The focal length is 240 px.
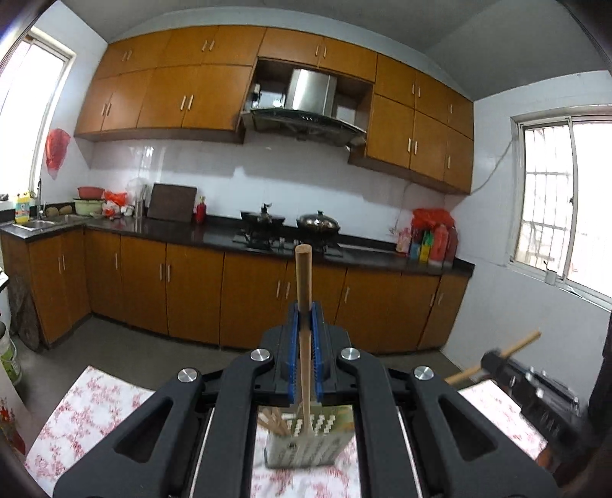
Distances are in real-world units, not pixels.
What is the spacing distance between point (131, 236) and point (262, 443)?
1.41 m

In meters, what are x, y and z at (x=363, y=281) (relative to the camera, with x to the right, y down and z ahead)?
(0.376, 0.210, 1.486)

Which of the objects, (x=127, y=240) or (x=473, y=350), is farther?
(x=473, y=350)

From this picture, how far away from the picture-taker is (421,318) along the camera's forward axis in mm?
1631

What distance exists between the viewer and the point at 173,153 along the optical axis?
64.68 inches

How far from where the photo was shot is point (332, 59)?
1334mm

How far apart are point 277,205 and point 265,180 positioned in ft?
0.74

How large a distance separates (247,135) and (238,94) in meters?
0.44

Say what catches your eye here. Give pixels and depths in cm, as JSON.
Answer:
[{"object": "pale green perforated utensil holder", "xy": [306, 444], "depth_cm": 25.8}, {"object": "wooden chopstick", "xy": [304, 291], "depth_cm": 11.0}]

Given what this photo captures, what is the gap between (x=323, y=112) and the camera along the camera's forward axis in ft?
4.86

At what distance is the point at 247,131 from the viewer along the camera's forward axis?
67.24 inches

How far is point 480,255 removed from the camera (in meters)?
1.57

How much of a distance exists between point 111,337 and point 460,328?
2.76m

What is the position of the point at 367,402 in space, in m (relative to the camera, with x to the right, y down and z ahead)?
(0.018, 0.044, 0.056)

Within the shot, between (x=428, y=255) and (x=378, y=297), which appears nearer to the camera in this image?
(x=378, y=297)

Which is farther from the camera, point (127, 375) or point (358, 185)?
point (358, 185)

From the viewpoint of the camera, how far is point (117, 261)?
3.946 feet

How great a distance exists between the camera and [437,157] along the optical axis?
1608 mm
